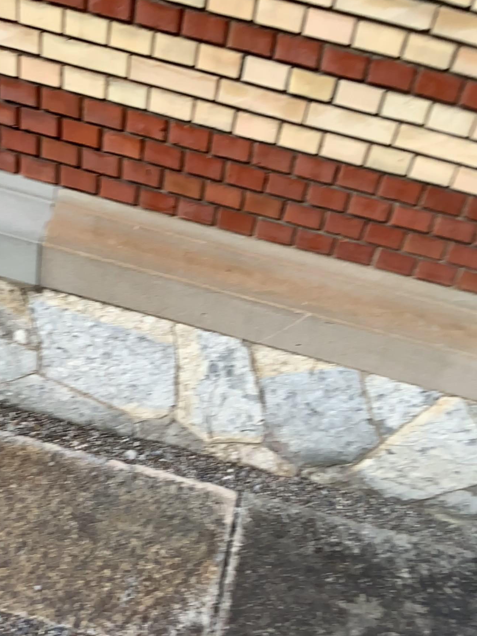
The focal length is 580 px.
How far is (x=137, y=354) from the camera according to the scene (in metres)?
1.94

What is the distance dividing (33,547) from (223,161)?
1256mm

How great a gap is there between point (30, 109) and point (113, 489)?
1216 mm

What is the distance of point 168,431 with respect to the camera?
2.10 meters

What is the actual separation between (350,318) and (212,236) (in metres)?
0.50

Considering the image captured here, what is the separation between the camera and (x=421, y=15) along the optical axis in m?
1.42

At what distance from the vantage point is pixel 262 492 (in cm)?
206

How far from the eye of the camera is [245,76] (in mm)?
1546

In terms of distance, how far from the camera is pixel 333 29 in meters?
1.47

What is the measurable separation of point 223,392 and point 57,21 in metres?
1.21

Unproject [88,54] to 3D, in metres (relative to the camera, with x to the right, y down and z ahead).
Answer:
(-0.41, -0.72, 1.58)

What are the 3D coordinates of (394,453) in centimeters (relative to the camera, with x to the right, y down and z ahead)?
(54, 47, 201)

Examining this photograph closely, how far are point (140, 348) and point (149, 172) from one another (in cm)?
58

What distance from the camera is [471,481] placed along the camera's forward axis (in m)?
2.02

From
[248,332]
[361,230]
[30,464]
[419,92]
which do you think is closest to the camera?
[419,92]

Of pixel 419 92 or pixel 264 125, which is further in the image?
pixel 264 125

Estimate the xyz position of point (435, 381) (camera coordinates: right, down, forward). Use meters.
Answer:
(0.62, 0.20, 1.83)

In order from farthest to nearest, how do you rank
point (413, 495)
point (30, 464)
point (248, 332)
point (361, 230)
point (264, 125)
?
point (413, 495), point (30, 464), point (248, 332), point (361, 230), point (264, 125)

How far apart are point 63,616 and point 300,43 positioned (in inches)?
64.3

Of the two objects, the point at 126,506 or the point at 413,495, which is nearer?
the point at 126,506

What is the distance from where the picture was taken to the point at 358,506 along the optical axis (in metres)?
2.09

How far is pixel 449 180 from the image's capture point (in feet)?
5.29

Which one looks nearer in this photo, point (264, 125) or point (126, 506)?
point (264, 125)
